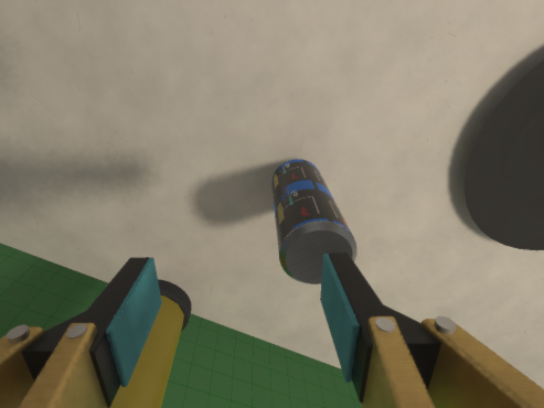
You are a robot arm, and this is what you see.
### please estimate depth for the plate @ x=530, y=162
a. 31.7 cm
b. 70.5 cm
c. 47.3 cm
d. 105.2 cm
a

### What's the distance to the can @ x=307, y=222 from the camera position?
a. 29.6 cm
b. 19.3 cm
b

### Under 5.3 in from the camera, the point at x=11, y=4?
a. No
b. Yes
a

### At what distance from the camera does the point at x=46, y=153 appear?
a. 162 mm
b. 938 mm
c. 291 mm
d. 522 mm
c

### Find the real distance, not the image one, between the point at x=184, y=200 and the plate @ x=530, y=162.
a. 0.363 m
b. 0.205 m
a

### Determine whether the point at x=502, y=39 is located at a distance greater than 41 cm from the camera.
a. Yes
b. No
b

